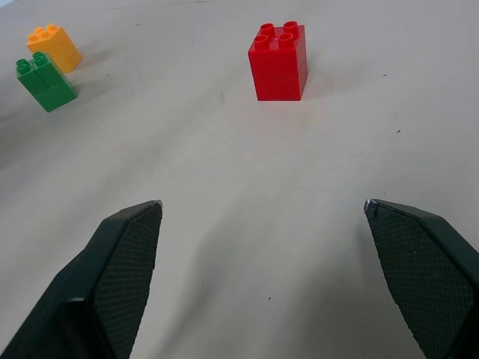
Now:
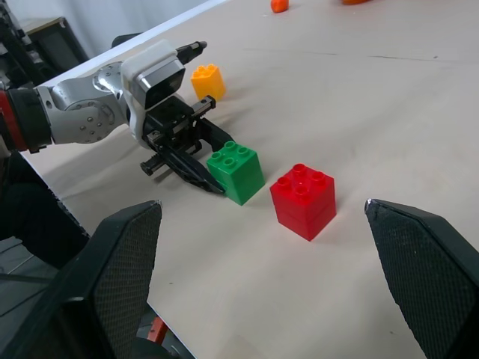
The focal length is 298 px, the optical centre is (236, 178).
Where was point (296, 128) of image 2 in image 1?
[158, 83]
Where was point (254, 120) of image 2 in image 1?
[112, 83]
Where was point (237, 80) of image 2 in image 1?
[97, 44]
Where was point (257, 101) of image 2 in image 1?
[117, 62]
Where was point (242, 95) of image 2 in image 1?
[101, 59]
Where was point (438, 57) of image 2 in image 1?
out of view
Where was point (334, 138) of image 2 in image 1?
[200, 86]
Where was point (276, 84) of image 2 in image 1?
[140, 41]
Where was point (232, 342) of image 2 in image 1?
out of view
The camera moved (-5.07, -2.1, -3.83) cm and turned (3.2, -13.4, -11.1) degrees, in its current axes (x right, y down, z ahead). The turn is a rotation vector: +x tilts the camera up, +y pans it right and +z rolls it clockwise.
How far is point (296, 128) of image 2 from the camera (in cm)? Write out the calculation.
Match in image 1: (158, 83)
Lens distortion: small
Corrected for the turn = (158, 83) rotated by (-3.2, 13.4, 11.1) degrees = (247, 97)
Parallax in x = 247 − 296 = -49 px
Pixels from centre = 247 − 236 = 11 px
Depth = (focal length × move right − pixels from centre × move ahead) / parallax = (298 × (-5.07) − 11 × (-3.83)) / (-49) = (-1510.86 − (-42.13)) / (-49) = -1468.73 / (-49) = 30.0 cm
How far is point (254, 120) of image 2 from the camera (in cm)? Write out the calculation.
Match in image 1: (112, 83)
Lens distortion: small
Corrected for the turn = (112, 83) rotated by (-3.2, 13.4, 11.1) degrees = (206, 92)
Parallax in x = 206 − 254 = -48 px
Pixels from centre = 206 − 236 = -30 px
Depth = (focal length × move right − pixels from centre × move ahead) / parallax = (298 × (-5.07) − (-30) × (-3.83)) / (-48) = (-1510.86 − 114.9) / (-48) = -1625.76 / (-48) = 33.9 cm
